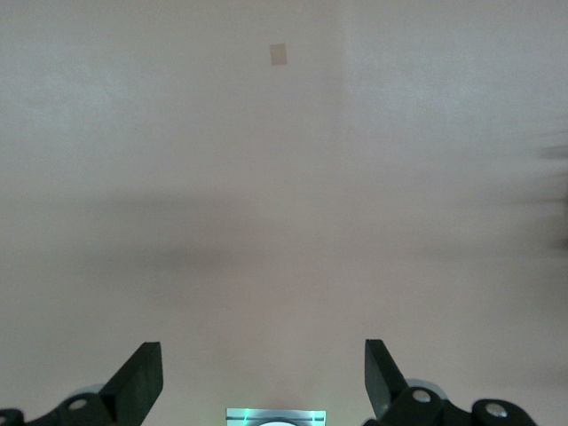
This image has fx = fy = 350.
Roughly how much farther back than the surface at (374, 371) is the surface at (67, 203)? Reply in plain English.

The additional distance from the camera to the surface at (67, 203), beyond the surface at (374, 371), is 17.4 inches.

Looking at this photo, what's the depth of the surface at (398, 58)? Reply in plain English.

The z-distance from the camera to the surface at (398, 58) is 20.3 inches.

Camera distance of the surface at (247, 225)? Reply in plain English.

The surface at (247, 225) sits 22.8 inches from the camera.

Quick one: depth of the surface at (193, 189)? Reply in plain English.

The z-distance from the camera to the surface at (193, 189) is 22.3 inches.

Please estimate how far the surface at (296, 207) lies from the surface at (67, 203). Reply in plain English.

The direct distance between the surface at (296, 207) and the surface at (67, 203) works out to 15.2 inches.

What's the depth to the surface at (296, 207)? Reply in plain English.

The depth at the surface at (296, 207) is 22.5 inches.

